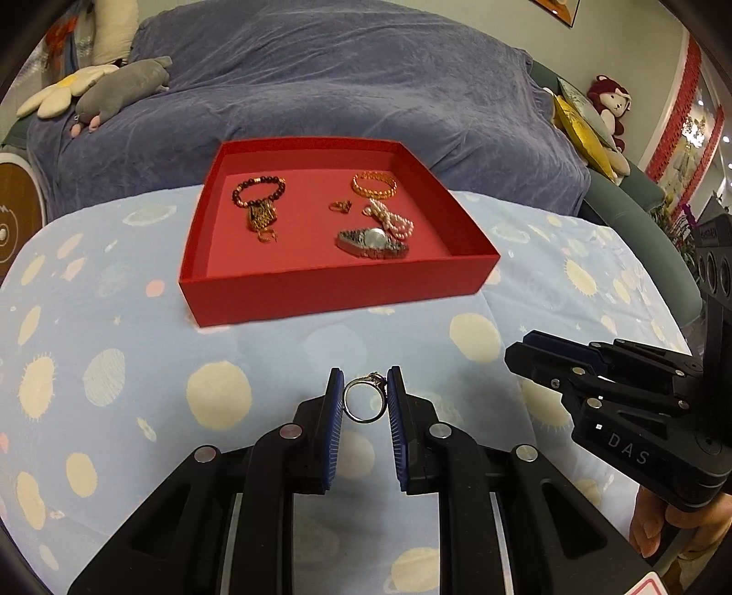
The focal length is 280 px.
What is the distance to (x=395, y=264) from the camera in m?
0.186

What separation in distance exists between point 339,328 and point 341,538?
0.141m

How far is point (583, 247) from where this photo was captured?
388mm

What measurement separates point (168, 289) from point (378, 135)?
0.694 metres

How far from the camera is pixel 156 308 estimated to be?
0.180 m

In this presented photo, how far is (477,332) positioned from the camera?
22.6 cm

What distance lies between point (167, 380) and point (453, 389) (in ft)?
0.655

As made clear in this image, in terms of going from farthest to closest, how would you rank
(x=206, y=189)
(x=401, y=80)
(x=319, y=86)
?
(x=401, y=80) > (x=319, y=86) > (x=206, y=189)

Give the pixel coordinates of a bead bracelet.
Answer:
(257,188)

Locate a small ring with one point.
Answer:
[341,206]

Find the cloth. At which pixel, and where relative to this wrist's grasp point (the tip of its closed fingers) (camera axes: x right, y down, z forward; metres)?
[137,366], offset (-0.164, 0.007, 0.019)

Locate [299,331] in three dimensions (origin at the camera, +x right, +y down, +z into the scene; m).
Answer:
(-0.048, 0.017, 0.196)

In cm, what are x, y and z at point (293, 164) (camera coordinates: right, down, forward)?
(-9.7, -18.7, 32.7)

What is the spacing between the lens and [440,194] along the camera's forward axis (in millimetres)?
280

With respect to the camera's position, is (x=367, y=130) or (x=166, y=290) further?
(x=367, y=130)

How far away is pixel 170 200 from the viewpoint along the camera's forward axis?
0.263m

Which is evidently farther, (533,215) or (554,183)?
(554,183)

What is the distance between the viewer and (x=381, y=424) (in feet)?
0.546

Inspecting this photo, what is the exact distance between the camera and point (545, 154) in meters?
0.818

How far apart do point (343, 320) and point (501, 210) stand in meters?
0.311
